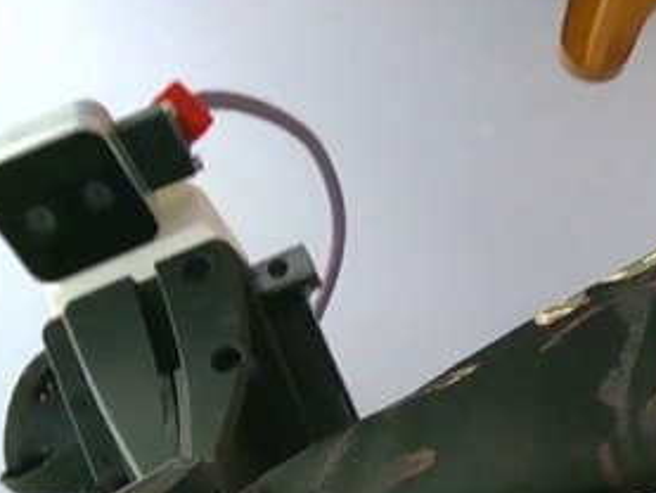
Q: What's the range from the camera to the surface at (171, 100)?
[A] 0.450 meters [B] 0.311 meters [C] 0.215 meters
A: [B] 0.311 meters
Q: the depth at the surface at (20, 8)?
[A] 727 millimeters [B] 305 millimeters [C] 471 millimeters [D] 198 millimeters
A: [A] 727 millimeters
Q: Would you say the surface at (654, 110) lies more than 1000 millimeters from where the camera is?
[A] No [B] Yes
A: [A] No
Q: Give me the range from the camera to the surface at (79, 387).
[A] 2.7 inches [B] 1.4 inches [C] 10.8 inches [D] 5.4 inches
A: [C] 10.8 inches
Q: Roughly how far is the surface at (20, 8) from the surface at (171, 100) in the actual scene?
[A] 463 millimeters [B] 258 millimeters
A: [A] 463 millimeters
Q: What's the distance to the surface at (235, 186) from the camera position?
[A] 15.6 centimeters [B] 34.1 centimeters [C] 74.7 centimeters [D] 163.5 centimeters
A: [C] 74.7 centimeters
